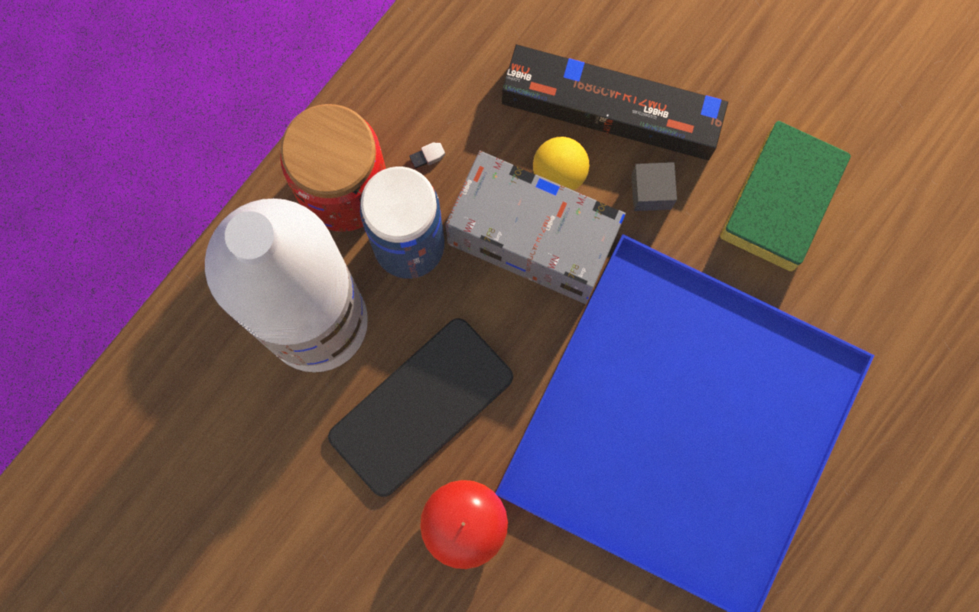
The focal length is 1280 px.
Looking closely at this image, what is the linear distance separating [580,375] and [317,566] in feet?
0.883

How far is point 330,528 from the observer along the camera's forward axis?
41.36 inches

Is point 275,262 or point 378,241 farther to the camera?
point 378,241

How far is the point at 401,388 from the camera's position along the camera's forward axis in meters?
1.063

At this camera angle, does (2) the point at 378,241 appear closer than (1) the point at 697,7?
Yes

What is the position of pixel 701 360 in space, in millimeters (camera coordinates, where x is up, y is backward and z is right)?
(-46, -1074, 179)

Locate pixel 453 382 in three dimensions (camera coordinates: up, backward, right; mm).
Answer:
(-64, -1064, -30)

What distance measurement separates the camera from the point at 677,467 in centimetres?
105.8

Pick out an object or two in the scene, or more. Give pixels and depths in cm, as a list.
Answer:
- box (613, 102): 107.8 cm

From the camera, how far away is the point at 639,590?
3.421 ft

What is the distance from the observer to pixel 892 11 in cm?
113.3

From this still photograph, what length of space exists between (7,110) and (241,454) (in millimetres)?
978

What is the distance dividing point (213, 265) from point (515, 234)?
0.903 ft

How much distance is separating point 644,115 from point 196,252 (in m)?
0.398

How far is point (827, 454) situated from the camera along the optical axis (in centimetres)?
105.0

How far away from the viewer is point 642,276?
1.086 meters

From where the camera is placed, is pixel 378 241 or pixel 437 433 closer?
pixel 378 241

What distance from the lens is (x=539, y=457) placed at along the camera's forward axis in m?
1.059
